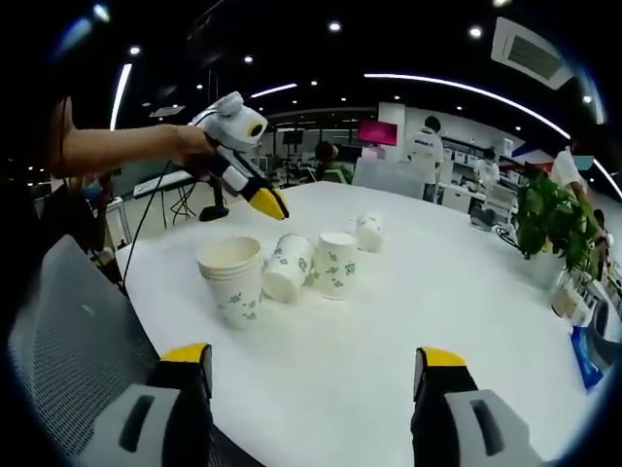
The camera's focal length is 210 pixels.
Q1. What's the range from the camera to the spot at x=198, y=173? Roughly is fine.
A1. 260 mm

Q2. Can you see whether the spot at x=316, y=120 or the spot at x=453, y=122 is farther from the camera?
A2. the spot at x=316, y=120

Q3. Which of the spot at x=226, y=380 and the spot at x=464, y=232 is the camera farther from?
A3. the spot at x=464, y=232

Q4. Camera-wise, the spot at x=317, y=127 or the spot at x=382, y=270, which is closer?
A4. the spot at x=382, y=270

